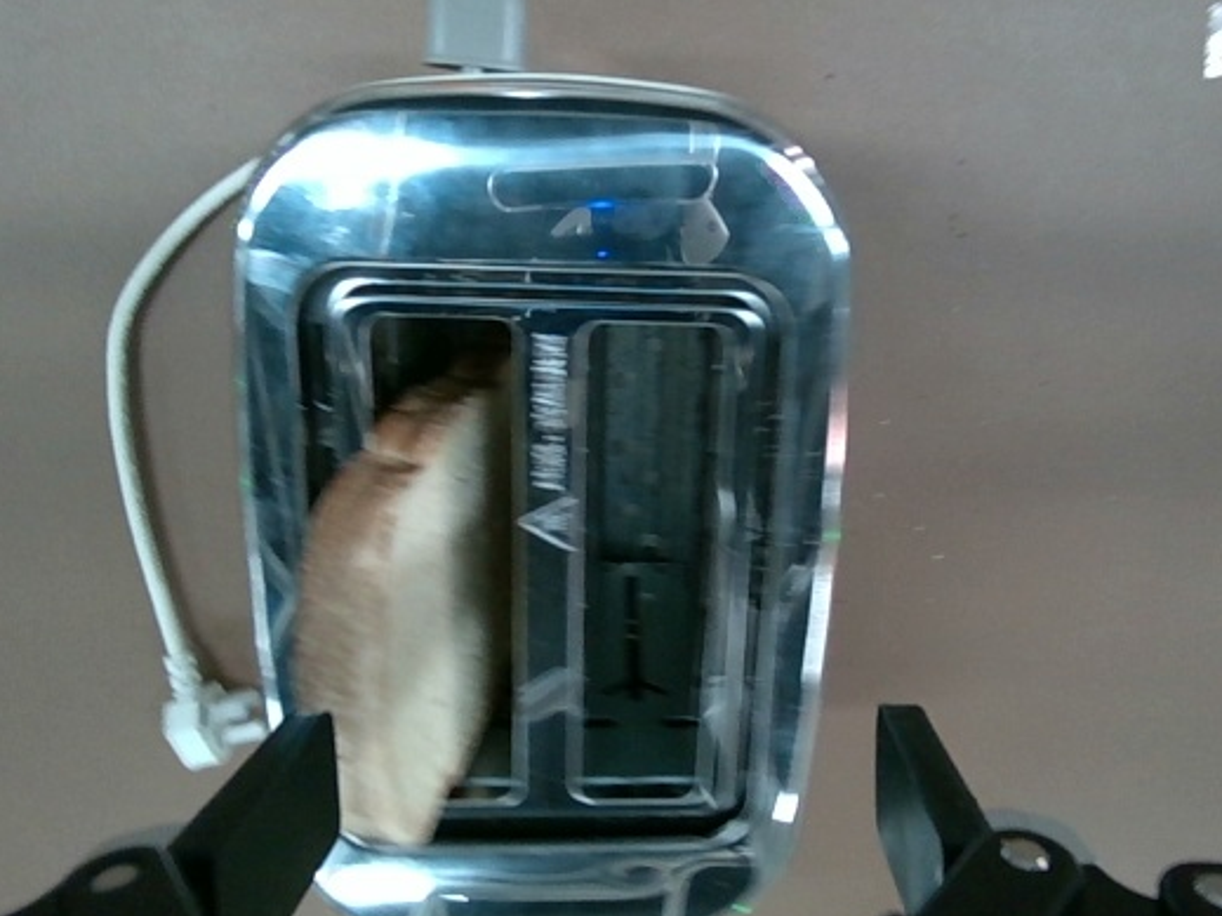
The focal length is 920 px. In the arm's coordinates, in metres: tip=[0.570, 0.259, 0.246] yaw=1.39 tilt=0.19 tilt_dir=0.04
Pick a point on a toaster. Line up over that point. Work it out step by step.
Toaster: at (542, 495)
Going straight down, the gripper lands at: (616, 524)
Gap right in the image ~ -0.018 m
Gap up in the image ~ 0.015 m
Image right, in the arm's axes = (cos(yaw), sin(yaw)) = (cos(1.39), sin(1.39)) = (0.180, 0.984)
Image up, in the arm's axes = (-sin(yaw), cos(yaw)) = (-0.984, 0.180)
Move = gap right * image right + gap up * image up = -0.018 * (0.180, 0.984) + 0.015 * (-0.984, 0.180) = (-0.018, -0.015) m
Target = tip + move = (0.570, 0.259) + (-0.018, -0.015) = (0.552, 0.244) m
Length of the move = sqrt((-0.018)**2 + (-0.015)**2) = 0.023 m
Lined up before the move (within 0.02 m)? 0.023 >= 0.02, so no
